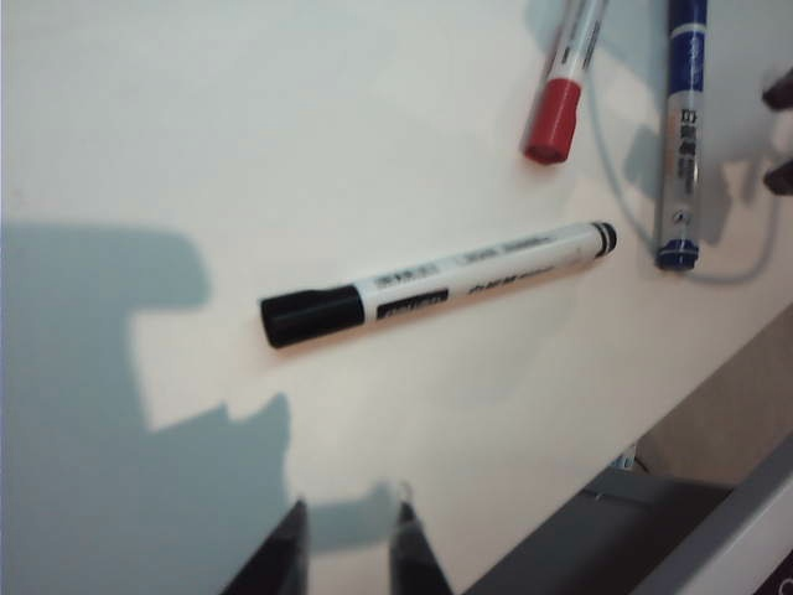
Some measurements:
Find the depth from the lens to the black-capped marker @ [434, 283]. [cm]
19.5cm
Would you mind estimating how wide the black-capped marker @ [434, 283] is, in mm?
15mm
